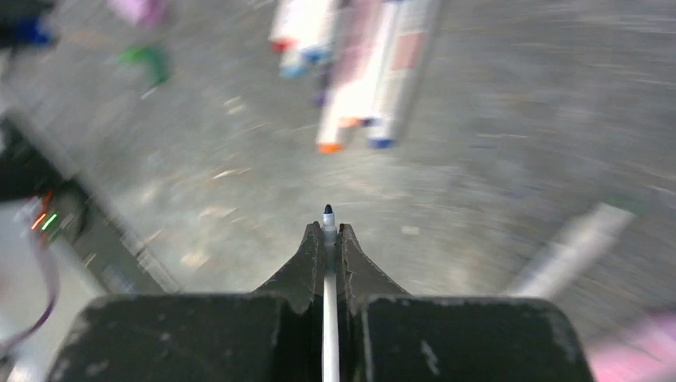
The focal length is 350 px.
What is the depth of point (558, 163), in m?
0.18
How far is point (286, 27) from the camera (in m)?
0.22
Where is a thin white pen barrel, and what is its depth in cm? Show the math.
Pixel: (590, 235)
Edge pixels: (560, 243), (585, 269)
Apparent size = √((585 - 560)² + (269 - 243)²) = 36 px
True size ≈ 1.8 cm
Depth = focal length × true size / apparent size = 350 × 1.8 / 36 = 17.5 cm
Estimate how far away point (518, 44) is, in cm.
17.4
